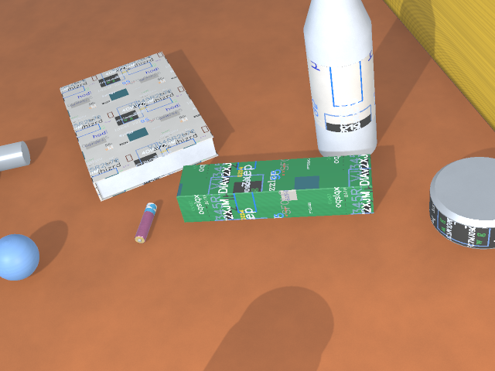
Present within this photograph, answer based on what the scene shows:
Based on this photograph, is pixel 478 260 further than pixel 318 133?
No

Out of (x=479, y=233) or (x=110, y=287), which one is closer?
(x=479, y=233)

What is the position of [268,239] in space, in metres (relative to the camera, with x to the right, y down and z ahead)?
(0.019, 0.049, 0.637)

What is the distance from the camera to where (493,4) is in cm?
63.2

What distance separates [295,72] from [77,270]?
13.65 inches

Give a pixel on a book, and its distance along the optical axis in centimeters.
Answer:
(136,125), 75.0 centimeters

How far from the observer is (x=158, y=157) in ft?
2.313

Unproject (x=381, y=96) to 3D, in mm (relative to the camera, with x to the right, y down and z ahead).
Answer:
(146, -97, 760)

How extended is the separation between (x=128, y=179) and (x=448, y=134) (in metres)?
0.325

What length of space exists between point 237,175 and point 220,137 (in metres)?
0.112

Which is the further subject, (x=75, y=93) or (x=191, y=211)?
(x=75, y=93)

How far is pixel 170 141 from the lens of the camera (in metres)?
0.720

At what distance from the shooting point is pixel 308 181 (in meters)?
0.631

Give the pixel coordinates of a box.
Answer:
[277, 188]

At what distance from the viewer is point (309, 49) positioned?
0.620 metres

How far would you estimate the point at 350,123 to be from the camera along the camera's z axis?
0.658 metres

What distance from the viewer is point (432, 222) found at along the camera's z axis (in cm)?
61.1

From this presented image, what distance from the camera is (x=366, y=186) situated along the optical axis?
0.615 m

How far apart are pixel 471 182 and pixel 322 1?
0.200 metres
